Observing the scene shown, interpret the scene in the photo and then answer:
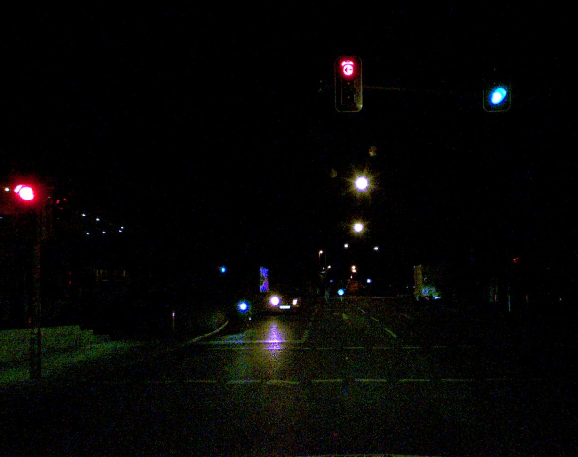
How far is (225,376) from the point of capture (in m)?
7.82

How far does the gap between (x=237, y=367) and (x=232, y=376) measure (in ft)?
2.69

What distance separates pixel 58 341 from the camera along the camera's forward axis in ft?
35.8

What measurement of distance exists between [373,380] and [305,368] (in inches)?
65.3

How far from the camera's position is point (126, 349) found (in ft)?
36.3

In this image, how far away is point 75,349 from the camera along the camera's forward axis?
11.2 meters

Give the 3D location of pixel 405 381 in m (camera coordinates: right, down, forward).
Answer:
(1.83, 2.37, 6.80)

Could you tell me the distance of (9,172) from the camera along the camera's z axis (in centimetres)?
995

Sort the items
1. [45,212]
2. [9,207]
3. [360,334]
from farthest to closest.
1. [360,334]
2. [9,207]
3. [45,212]

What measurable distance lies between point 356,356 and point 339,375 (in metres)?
2.00

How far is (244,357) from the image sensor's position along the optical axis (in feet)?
32.1

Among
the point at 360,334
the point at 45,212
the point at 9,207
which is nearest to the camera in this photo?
the point at 45,212

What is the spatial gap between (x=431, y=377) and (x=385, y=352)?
2.94 metres

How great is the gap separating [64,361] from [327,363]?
207 inches

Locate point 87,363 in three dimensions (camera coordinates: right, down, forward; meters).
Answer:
(-3.96, 2.66, 9.44)

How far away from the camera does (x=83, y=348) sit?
36.9 feet

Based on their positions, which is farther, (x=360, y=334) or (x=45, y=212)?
(x=360, y=334)

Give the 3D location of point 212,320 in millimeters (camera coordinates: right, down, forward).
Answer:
(-2534, 3099, 15771)

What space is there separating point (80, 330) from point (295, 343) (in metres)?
5.31

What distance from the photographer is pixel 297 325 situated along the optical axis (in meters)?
17.0

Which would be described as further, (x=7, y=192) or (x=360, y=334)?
(x=360, y=334)

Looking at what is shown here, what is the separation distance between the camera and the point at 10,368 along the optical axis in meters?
8.85
